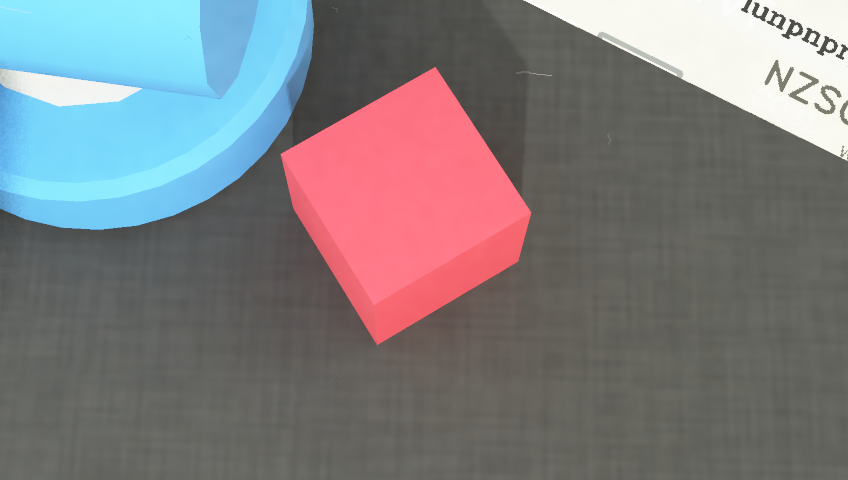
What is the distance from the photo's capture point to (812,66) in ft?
1.522

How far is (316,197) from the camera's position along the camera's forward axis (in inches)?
15.75

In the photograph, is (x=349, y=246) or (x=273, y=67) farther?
(x=273, y=67)

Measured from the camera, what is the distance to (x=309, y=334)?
0.439 meters

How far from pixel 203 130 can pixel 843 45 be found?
198mm

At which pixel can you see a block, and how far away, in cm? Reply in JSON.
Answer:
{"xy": [406, 204], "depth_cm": 40.0}

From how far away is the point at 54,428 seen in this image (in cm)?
43.0

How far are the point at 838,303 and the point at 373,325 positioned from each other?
0.137 metres

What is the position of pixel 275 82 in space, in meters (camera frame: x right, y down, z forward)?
(-0.042, -0.044, 0.426)

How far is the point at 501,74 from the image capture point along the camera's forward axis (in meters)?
0.462

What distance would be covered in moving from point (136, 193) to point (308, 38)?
0.070 metres

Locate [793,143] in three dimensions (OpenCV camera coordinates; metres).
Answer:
(0.111, -0.029, 0.457)

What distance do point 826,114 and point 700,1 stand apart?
0.052 meters

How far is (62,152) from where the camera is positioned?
1.367ft

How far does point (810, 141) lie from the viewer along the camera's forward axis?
457 millimetres

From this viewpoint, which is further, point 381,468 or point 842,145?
point 842,145

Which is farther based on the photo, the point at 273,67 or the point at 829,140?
the point at 829,140

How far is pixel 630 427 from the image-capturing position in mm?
432
